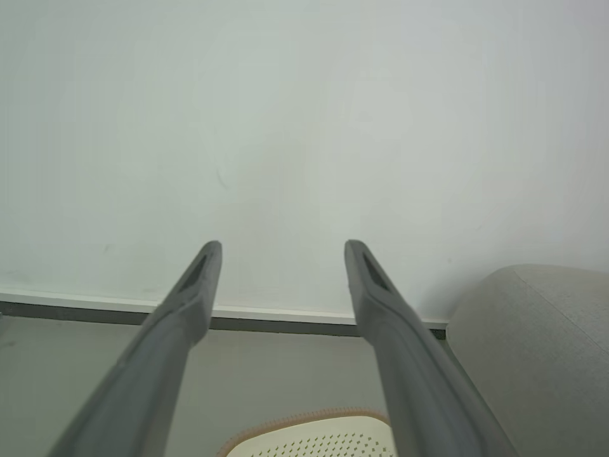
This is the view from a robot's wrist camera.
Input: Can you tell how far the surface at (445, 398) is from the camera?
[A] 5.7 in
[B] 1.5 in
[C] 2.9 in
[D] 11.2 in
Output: C
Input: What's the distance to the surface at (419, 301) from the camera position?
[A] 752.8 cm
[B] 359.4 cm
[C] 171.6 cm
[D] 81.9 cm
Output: D
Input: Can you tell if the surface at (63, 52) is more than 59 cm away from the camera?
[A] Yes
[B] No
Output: B
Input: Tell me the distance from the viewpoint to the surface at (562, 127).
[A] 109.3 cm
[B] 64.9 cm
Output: B
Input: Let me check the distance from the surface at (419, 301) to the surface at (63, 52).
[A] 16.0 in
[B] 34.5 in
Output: B
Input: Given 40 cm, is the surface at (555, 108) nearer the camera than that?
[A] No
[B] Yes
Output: A
